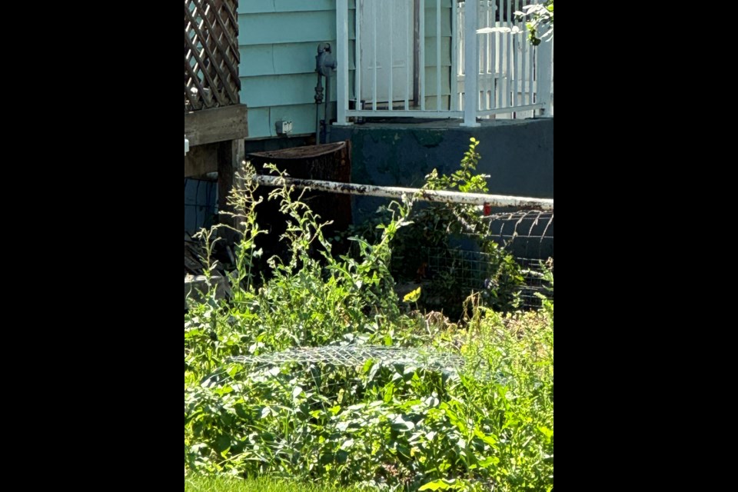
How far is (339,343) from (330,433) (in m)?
1.94

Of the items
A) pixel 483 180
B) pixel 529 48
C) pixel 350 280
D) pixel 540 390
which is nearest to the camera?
pixel 540 390

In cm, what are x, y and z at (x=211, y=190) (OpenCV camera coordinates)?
(-142, -50, 1795)

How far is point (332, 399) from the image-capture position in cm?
866

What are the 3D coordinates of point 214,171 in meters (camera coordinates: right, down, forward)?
(-1.26, -0.61, 16.12)

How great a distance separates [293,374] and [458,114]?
9.56 meters

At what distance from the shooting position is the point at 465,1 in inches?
693

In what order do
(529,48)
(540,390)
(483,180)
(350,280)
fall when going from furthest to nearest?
(529,48)
(483,180)
(350,280)
(540,390)

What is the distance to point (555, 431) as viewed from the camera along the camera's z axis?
1868 millimetres

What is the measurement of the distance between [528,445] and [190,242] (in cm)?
840

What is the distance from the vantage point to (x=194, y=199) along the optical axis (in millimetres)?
18109

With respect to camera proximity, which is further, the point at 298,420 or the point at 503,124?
the point at 503,124

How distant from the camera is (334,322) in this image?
9734 millimetres

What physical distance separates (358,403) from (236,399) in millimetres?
526

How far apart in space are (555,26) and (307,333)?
775 cm

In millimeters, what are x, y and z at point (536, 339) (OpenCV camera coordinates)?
(758, 423, 8992)

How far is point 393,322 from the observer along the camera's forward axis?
10.2 m

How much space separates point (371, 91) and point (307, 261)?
964cm

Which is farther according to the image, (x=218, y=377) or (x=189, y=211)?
(x=189, y=211)

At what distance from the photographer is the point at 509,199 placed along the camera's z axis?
12.8m

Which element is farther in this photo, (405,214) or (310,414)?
(405,214)

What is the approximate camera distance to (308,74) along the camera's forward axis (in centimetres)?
1842

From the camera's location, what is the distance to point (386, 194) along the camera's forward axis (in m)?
14.0
